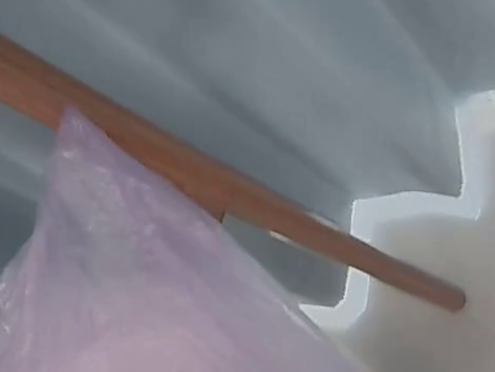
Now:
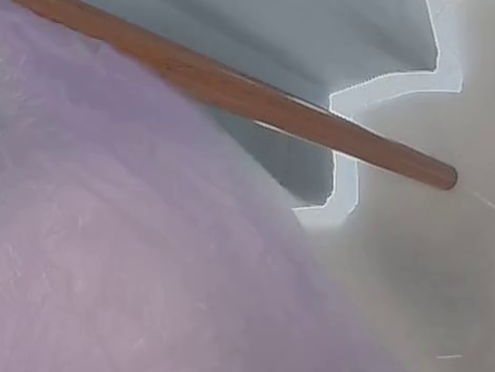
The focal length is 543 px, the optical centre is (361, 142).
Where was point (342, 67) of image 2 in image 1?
[371, 182]
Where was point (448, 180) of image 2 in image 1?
[456, 303]
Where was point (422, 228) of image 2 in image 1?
[425, 344]
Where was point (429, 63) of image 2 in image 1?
[453, 190]
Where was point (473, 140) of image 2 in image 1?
[485, 267]
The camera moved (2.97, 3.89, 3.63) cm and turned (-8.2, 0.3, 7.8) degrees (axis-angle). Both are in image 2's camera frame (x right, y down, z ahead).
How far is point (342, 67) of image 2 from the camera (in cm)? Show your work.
Match in image 1: (371, 182)
Lens distortion: small
Corrected for the turn = (371, 182) rotated by (8.2, -0.3, -7.8) degrees = (368, 103)
Parallax in y = 103 - 67 = 36 px
Pixels from centre = 103 - 142 = -39 px
Depth = (focal length * move down - pixels from centre * move ahead) / parallax = (543 * 3.89 - (-39) * 3.63) / 36 = (2112.27 - (-141.57)) / 36 = 2253.84 / 36 = 62.6 cm
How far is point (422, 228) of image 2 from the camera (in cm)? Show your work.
Match in image 1: (425, 344)
Lens distortion: too large to triangulate
Depth by eye ~ 60.3 cm
